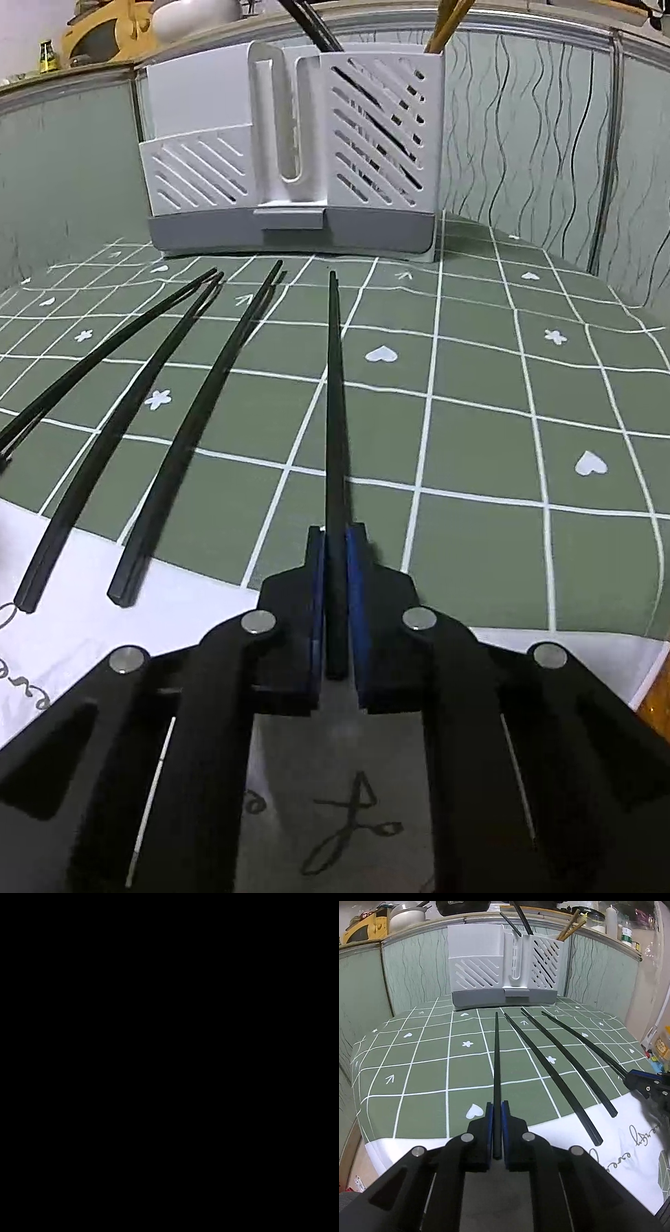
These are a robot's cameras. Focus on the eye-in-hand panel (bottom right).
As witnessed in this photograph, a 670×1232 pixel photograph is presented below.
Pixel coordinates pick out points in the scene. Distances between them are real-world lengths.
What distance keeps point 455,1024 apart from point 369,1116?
186 mm

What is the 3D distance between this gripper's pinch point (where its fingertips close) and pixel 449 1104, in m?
0.041

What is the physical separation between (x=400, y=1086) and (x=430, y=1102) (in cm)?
4.5

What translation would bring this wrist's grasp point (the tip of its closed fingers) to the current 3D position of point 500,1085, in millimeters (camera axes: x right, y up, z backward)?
(4, 19, -19)

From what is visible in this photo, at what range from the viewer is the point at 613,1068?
0.184m

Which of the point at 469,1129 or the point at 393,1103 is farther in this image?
the point at 393,1103

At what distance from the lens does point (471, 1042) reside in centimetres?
20.2

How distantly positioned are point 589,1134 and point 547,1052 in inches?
4.43

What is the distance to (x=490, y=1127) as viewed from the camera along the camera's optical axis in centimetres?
8.9

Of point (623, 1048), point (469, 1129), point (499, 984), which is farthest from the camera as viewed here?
point (499, 984)

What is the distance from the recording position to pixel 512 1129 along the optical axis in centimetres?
8.7

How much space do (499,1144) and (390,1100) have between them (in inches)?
4.66

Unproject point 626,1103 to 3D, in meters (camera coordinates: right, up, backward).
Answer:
(0.143, -0.042, -0.138)

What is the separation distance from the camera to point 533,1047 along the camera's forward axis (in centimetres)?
20.0

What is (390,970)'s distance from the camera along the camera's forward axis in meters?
0.509

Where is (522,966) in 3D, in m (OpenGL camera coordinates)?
(0.040, 0.203, -0.269)

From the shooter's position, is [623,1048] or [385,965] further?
[385,965]

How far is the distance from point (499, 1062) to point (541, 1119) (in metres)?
0.077

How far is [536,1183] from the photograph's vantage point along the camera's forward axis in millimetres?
49

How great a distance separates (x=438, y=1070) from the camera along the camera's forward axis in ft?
0.529

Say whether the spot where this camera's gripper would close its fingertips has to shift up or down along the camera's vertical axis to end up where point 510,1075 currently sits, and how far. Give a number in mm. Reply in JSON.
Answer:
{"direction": "up", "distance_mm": 28}

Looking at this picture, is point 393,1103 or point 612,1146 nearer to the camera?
point 612,1146

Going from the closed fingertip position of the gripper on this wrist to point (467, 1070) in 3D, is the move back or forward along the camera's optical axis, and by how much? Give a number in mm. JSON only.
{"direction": "forward", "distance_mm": 35}

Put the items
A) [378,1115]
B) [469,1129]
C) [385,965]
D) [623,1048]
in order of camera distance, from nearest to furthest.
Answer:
1. [469,1129]
2. [378,1115]
3. [623,1048]
4. [385,965]

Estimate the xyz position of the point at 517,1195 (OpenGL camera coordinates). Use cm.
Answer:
(1.0, -8.4, -7.7)

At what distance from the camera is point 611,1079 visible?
6.61 inches

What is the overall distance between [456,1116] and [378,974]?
0.842 metres
